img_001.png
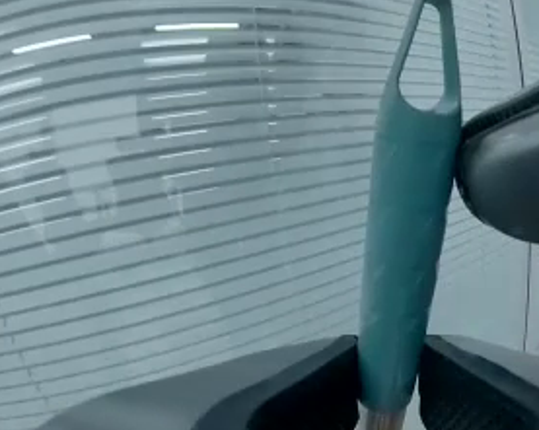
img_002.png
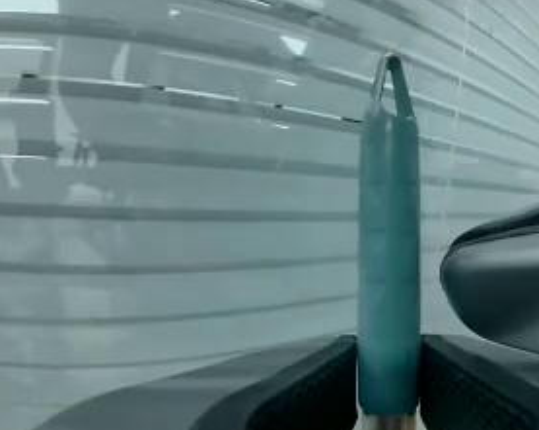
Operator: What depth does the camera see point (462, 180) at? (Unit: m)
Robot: Approx. 0.184 m.
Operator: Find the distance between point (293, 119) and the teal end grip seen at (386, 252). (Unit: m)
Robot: Approx. 0.081 m.
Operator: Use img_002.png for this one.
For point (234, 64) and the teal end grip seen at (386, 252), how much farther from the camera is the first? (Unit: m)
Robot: Approx. 0.036 m.
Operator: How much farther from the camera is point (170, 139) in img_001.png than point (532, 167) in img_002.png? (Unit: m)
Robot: 0.124 m.
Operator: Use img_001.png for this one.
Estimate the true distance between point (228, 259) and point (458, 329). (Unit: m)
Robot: Approx. 0.455 m.
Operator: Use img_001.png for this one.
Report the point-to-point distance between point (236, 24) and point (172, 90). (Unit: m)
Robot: Approx. 0.108 m.
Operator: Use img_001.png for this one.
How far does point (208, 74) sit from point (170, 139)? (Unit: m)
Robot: Approx. 0.084 m.
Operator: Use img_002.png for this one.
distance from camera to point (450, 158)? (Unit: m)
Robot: Approx. 0.178 m.
